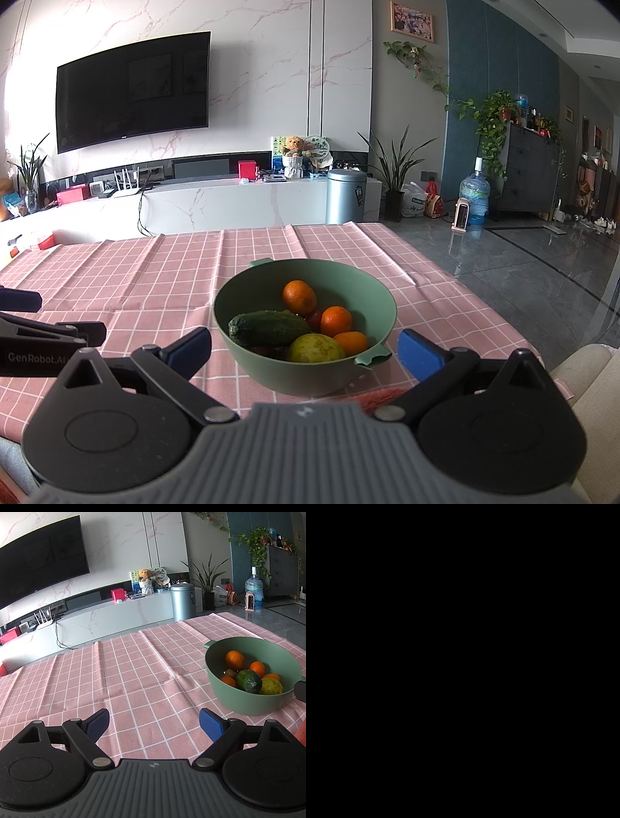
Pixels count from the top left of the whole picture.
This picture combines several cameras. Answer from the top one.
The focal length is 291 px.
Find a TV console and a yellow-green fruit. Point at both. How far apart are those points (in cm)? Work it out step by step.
TV console: pixel (233, 202), depth ≈ 181.7 cm
Yellow-green fruit: pixel (315, 348), depth ≈ 26.4 cm
Difference across the image ≈ 67.1 cm
Depth difference = 181.7 − 26.4 = 155.3 cm
Total distance = √(difference across the image² + depth difference²) = √(67.1² + 155.3²) = 169.2 cm
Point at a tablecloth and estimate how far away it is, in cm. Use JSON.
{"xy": [135, 279], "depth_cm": 48.6}
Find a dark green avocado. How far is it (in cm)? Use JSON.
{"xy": [268, 328], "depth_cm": 25.2}
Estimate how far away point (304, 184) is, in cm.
188.1
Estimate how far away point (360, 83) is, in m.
1.870
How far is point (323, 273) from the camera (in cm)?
39.5
